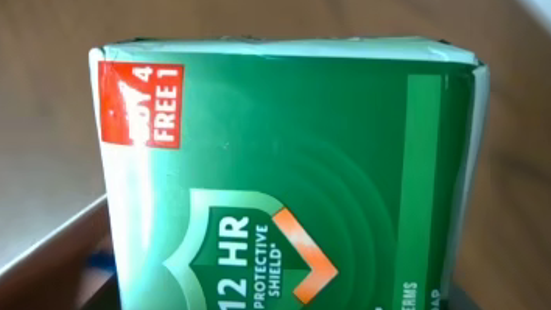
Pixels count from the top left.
Point (86, 201) or point (248, 192): which one is nearer the camera? -> point (248, 192)
Is point (14, 190) in excess of 0.85 m from the lens? Return a boolean. -> false
In this picture, how far from the camera is point (128, 3) in meters? -> 0.391 m
So how far is point (128, 3) from point (86, 201) in meters? -> 0.155 m
What depth would a depth sensor at the camera report for point (106, 116) in meters? -> 0.067 m
Compute the depth of point (47, 189) in camera coordinates. I need it in meters. -> 0.370 m
Determine whether point (327, 91) is located at a distance greater than 0.03 m from the camera. Return a boolean. -> true
